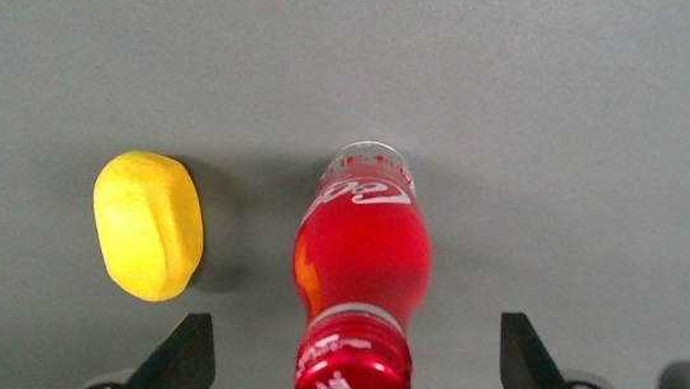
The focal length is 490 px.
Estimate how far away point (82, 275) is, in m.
0.29
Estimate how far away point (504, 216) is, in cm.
28.8
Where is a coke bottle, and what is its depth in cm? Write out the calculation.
Position in the image: (363, 256)
Edges: (300, 297), (422, 297)
Apparent size = 422 - 300 = 122 px
True size ≈ 3.6 cm
Distance from the camera = focal length * true size / apparent size = 490 * 3.6 / 122 = 14.5 cm
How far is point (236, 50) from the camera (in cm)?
26.4
